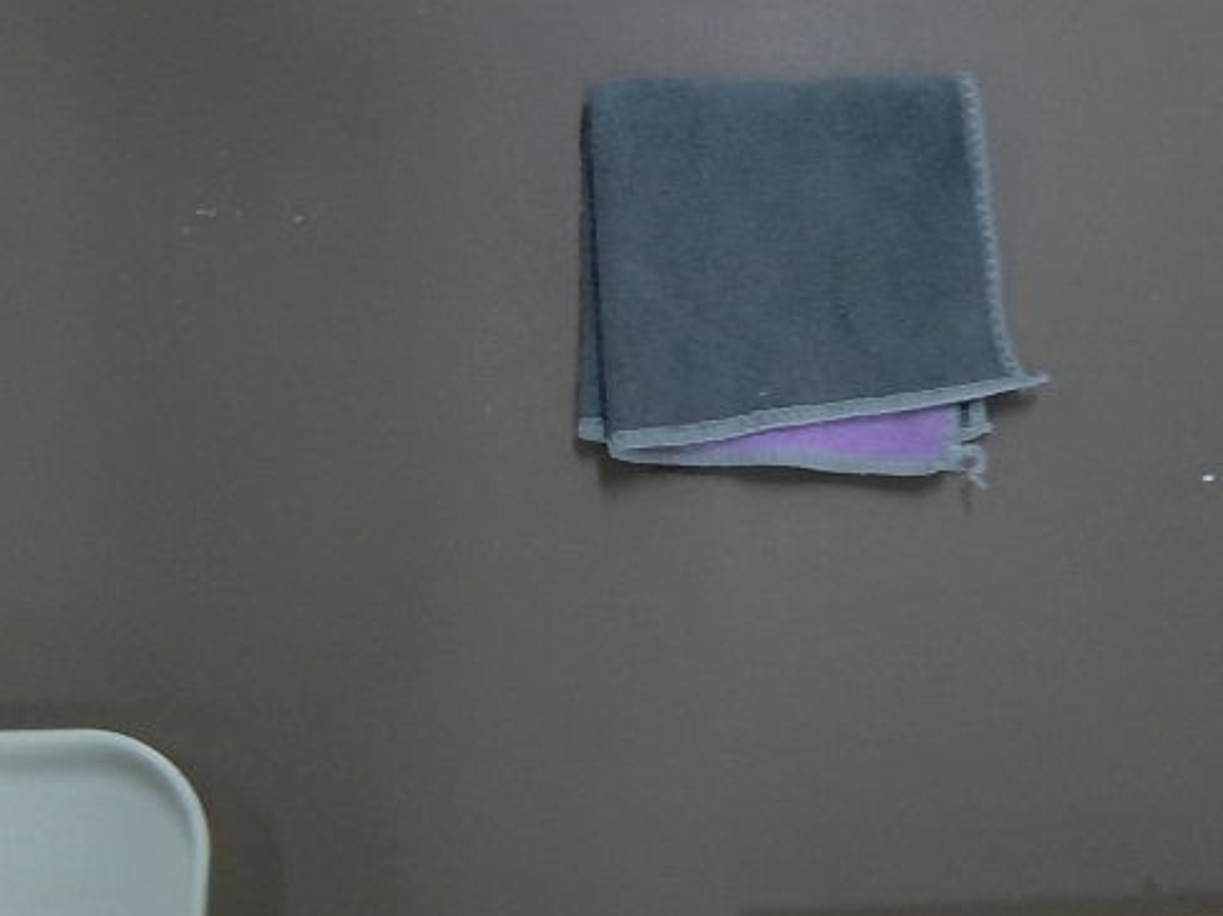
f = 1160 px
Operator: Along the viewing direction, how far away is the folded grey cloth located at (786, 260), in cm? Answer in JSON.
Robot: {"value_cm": 35.3}
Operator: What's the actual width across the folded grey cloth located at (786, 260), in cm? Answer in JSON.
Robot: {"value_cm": 12.9}
